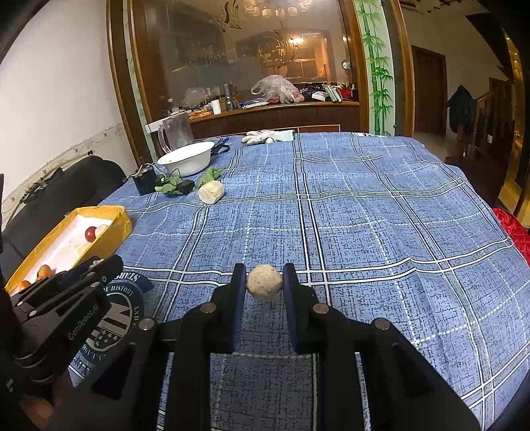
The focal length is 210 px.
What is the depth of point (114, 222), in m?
0.265
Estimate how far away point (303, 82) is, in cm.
87.7
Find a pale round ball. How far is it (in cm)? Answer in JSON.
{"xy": [264, 282], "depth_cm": 10.9}
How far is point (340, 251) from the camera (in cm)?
21.1
